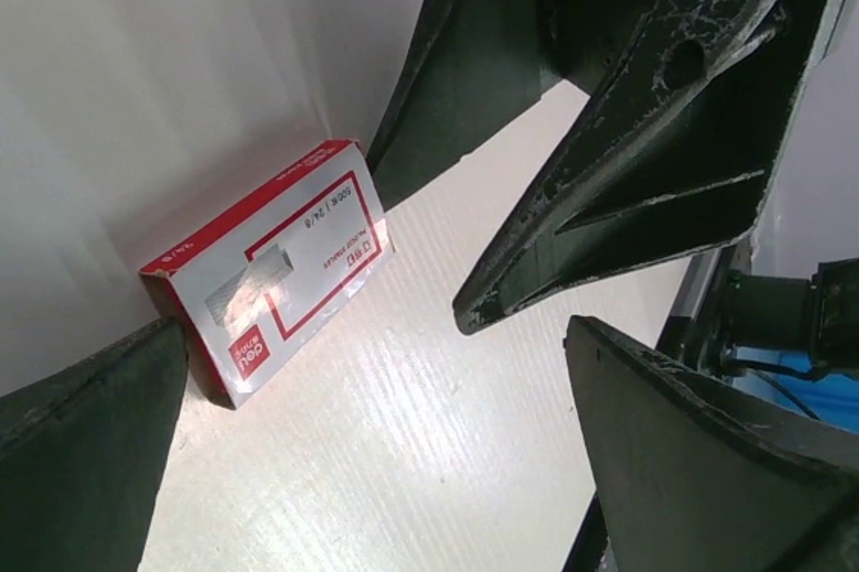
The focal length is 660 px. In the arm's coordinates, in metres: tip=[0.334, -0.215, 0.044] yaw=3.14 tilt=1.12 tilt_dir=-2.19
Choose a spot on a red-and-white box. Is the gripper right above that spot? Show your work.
Red-and-white box: pixel (267, 270)
Spot straight below the gripper: (295, 321)
Offset right in the image ≈ -0.009 m
Offset up in the image ≈ 0.014 m
Image right, in the arm's axes = (cos(yaw), sin(yaw)) = (cos(3.14), sin(3.14)) = (-1.000, 0.002)
Image up, in the arm's axes = (-sin(yaw), cos(yaw)) = (-0.002, -1.000)
Move = offset right × image right + offset up × image up = -0.009 × (-1.000, 0.002) + 0.014 × (-0.002, -1.000) = (0.009, -0.014) m
Target = tip + move = (0.334, -0.215) + (0.009, -0.014) = (0.343, -0.229) m
Length of the move = √(0.009² + (-0.014)²) = 0.017 m
Lined up (within 0.02 m)? 0.017 < 0.02, so yes
